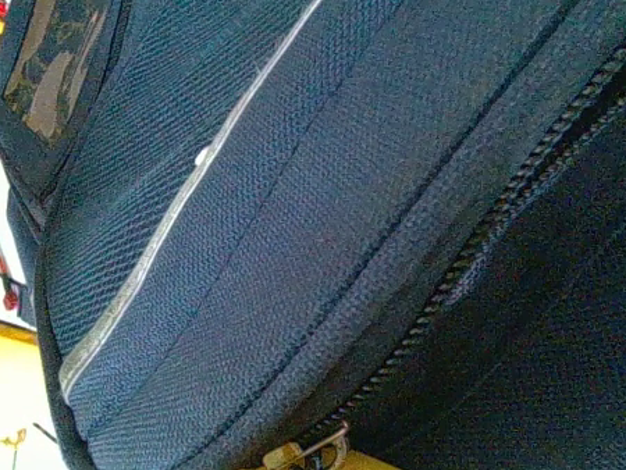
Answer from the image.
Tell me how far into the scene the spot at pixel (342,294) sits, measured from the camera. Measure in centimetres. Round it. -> 8 cm
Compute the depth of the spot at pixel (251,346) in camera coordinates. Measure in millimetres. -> 86 mm
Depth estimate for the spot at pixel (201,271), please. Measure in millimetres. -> 95 mm
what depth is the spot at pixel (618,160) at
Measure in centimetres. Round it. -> 8 cm
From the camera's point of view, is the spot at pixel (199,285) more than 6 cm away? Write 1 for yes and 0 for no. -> 1
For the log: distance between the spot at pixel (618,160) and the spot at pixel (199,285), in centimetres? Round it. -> 7 cm
